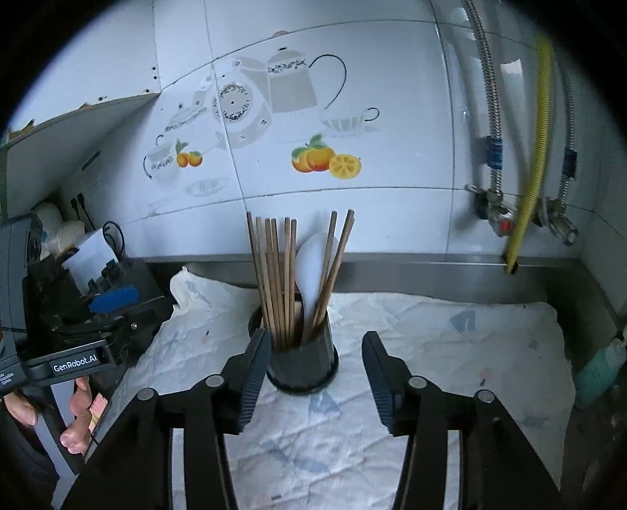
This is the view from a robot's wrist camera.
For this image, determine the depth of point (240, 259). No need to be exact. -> 437 mm
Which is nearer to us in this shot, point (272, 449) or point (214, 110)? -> point (272, 449)
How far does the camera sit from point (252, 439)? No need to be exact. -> 259 mm
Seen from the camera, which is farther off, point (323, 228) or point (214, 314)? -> point (214, 314)
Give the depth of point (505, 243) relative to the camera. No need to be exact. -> 304 mm
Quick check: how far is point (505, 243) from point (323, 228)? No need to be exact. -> 312 mm
